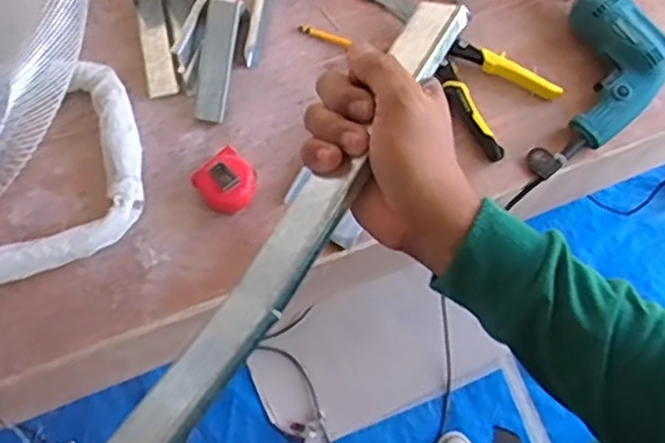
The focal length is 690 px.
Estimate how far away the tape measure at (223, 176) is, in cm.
79.7
